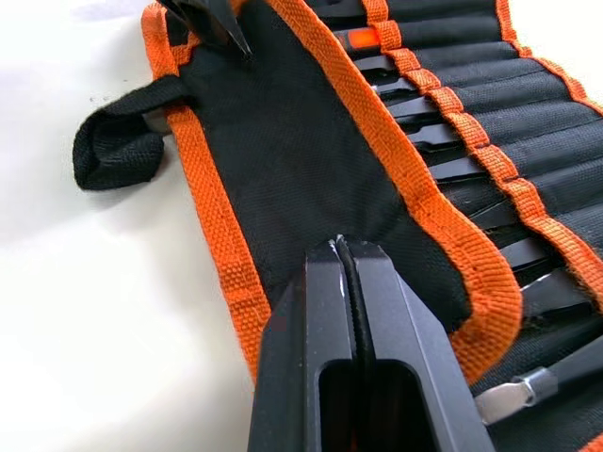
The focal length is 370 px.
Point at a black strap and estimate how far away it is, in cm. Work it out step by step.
Position in the image: (112, 152)
Endpoints: (114, 101), (152, 177)
Size in the image = sqrt((152 - 114)**2 + (177 - 101)**2) = 85 px
Real size ~ 2.8 cm
Depth = focal length * real size / size in the image = 370 * 2.8 / 85 = 12.2 cm
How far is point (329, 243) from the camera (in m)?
0.09
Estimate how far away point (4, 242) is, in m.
0.11
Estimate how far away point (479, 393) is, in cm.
8.1
